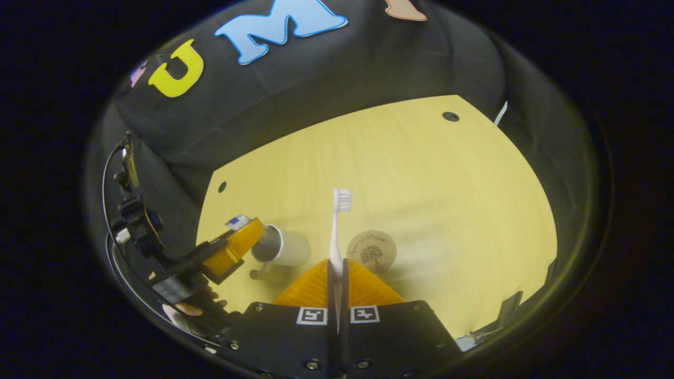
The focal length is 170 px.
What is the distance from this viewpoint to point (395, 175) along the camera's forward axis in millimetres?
368

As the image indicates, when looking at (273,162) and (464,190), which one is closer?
(464,190)

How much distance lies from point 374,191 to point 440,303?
29.8 cm

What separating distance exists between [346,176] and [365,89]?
1.171 ft

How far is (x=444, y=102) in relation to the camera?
0.411 meters

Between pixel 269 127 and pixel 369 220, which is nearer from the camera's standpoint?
pixel 369 220

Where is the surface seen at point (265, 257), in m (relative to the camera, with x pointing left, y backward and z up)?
(0.123, -0.288, -0.106)

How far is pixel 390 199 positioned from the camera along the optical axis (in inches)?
13.60

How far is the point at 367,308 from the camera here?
0.239 feet

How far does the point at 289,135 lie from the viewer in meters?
0.606

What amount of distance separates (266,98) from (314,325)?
64.4 centimetres

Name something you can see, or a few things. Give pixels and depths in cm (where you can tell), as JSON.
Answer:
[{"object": "toothpaste", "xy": [238, 220]}, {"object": "white toothbrush", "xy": [335, 250], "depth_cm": 15.1}, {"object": "round wooden coaster", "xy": [371, 251], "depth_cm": 31.1}, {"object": "light wooden desk", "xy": [421, 174], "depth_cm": 34.2}, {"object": "white cup", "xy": [281, 246]}]

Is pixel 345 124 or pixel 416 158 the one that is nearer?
pixel 416 158

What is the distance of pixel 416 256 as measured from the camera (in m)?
0.274

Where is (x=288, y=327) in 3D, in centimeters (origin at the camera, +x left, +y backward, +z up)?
(2.0, -5.8, -6.2)

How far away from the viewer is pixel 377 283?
0.348 ft

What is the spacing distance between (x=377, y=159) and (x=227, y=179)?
59.5 cm

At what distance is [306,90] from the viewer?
1.436 ft
